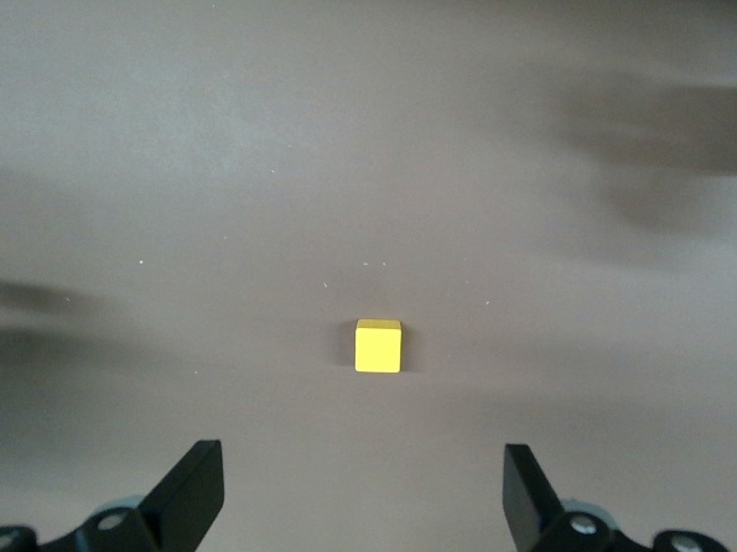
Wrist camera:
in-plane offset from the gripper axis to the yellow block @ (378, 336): Left 1 cm / down 4 cm.
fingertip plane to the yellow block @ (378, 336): 36 cm.
